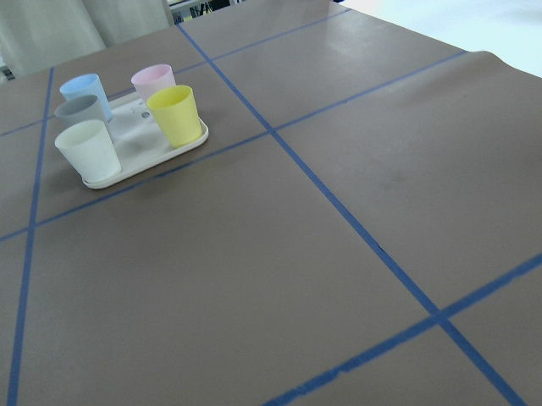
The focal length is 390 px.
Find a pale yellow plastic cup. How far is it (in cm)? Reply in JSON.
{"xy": [172, 106], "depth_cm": 59.9}
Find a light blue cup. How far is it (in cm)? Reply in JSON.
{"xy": [83, 85], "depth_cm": 76.8}
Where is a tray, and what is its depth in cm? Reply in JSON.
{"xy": [141, 145], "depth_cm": 69.9}
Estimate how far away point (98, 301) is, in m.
0.45
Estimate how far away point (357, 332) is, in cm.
35.7
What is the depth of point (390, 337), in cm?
34.7
